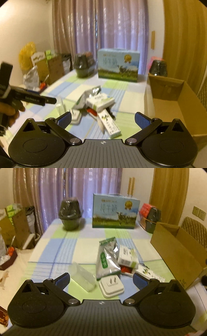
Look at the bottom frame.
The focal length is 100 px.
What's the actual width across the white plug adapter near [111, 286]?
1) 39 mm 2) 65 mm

2) 65 mm

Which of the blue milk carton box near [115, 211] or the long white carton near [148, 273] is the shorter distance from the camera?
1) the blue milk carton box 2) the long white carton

2) the long white carton

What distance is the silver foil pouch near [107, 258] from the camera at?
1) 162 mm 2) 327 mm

2) 327 mm

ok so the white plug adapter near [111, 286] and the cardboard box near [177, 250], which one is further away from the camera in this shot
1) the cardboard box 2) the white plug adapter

1) the cardboard box

